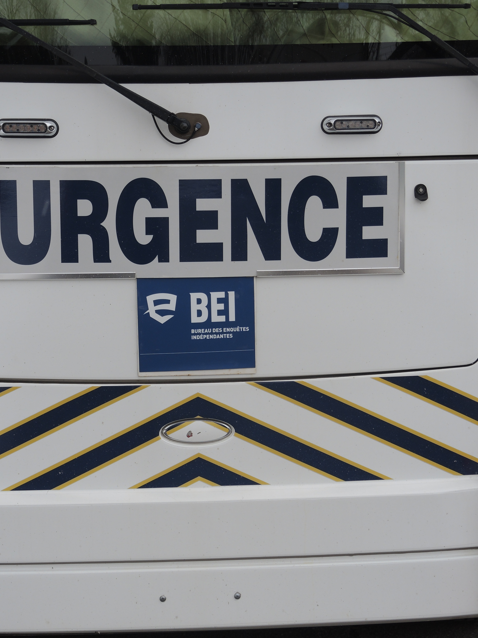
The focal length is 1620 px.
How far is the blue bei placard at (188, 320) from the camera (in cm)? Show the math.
Edge pixels: (138, 325), (255, 325)
Physical span ≈ 25.3 cm
Span in pixels = 255 - 138 = 117 px
Distance = focal length * physical span / span in pixels = 1620 * 25.3 / 117 = 350.3 cm
